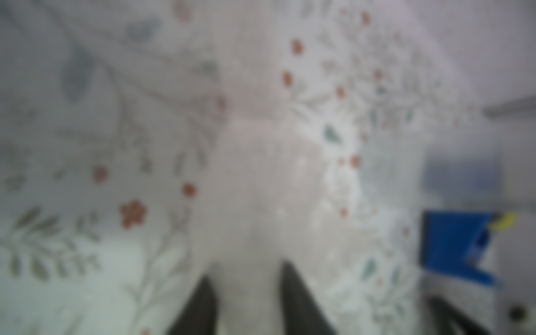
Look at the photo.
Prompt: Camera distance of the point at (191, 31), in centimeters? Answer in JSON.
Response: {"value_cm": 14.5}

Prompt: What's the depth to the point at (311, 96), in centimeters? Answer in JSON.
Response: {"value_cm": 19.4}

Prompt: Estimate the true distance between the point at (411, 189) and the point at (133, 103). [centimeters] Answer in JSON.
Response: {"value_cm": 25.4}

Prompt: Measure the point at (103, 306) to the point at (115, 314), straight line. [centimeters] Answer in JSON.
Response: {"value_cm": 0.8}

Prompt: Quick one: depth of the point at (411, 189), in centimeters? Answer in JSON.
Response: {"value_cm": 18.7}

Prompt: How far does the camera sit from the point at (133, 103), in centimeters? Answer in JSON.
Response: {"value_cm": 12.6}

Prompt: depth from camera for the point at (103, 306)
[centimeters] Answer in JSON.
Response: {"value_cm": 11.3}

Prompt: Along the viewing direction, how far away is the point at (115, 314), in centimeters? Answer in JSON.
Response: {"value_cm": 11.5}

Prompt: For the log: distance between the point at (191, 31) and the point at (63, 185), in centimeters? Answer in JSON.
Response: {"value_cm": 13.0}

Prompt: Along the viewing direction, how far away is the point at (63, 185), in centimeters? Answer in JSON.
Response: {"value_cm": 10.9}

